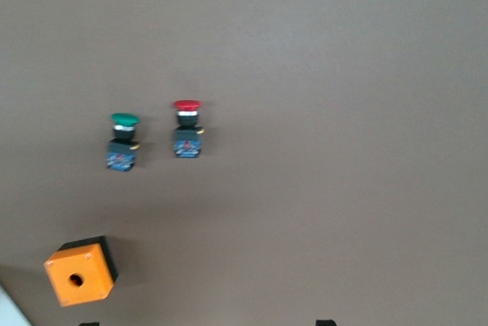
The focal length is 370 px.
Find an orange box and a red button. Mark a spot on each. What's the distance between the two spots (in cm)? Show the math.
Orange box: at (78, 272), depth ≈ 53.6 cm
Red button: at (187, 128), depth ≈ 51.9 cm
Gap in the image plane ≈ 26.4 cm
Depth gap = 53.6 - 51.9 = 1.7 cm
Distance = √(gap in the image plane² + depth gap²) = √(26.4² + 1.7²) = 26.5 cm
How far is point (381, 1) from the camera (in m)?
0.487
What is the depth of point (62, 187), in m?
0.563
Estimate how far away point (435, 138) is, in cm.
54.3
